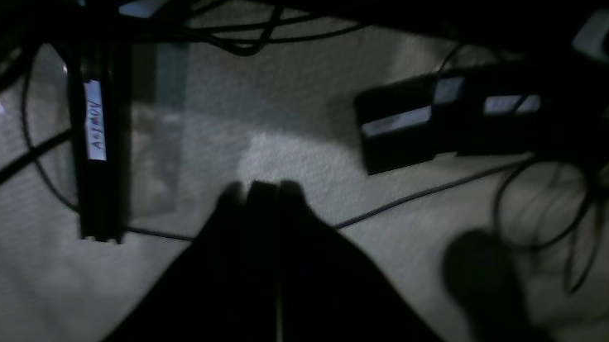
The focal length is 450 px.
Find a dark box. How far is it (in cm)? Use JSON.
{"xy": [424, 120], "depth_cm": 56.5}
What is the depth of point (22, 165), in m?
0.521
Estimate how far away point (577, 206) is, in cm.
67.5
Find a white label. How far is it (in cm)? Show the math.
Pixel: (98, 120)
Endpoints: (90, 79), (97, 160)
Apparent size = √((97 - 90)² + (160 - 79)²) = 81 px
Actual size ≈ 8.3 cm
Depth = focal length · actual size / apparent size = 450 · 8.3 / 81 = 46.1 cm
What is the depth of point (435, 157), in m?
0.602
